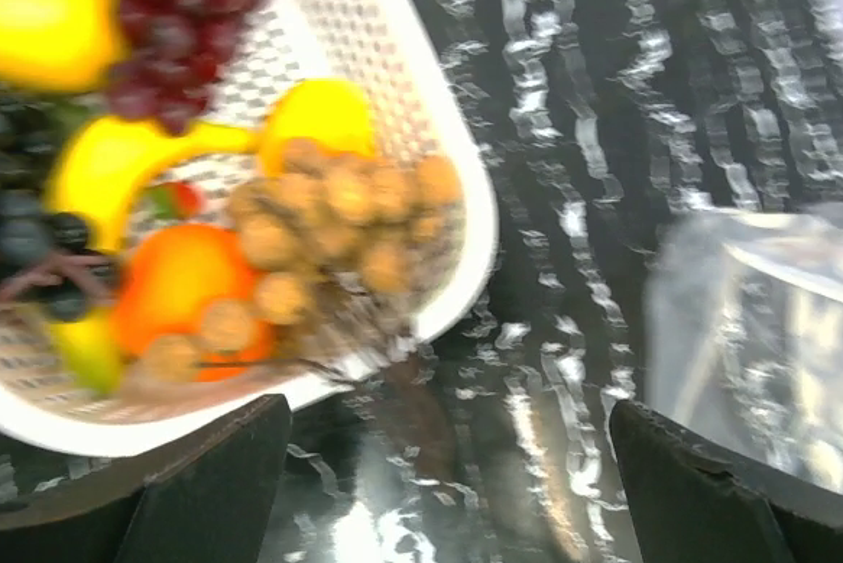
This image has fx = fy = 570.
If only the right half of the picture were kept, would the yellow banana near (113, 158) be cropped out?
yes

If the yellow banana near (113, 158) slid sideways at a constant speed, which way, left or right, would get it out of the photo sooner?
left

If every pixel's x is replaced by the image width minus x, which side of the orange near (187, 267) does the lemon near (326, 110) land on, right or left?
left

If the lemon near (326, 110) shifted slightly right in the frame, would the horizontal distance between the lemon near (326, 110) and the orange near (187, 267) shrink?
no

